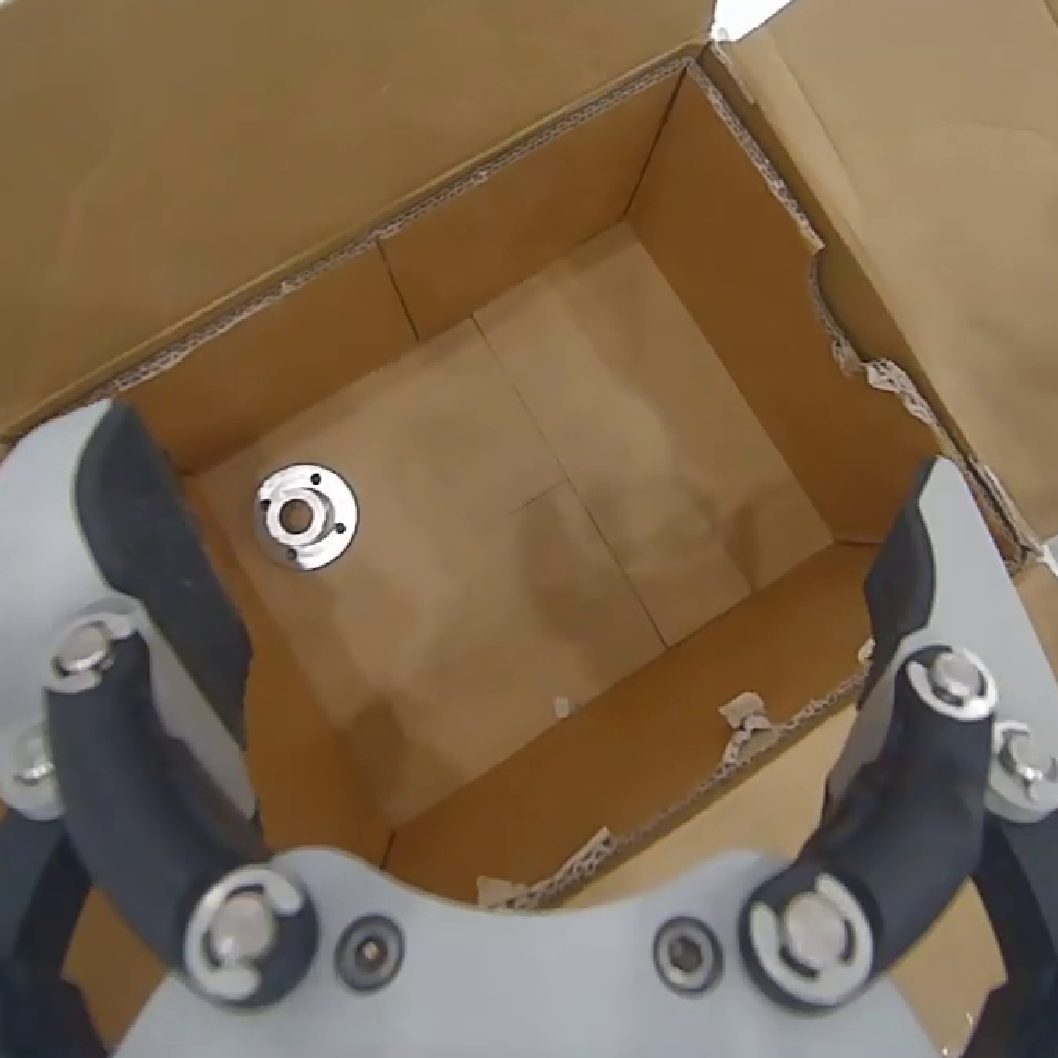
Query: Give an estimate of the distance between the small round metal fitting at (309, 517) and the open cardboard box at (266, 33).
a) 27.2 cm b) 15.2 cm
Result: a
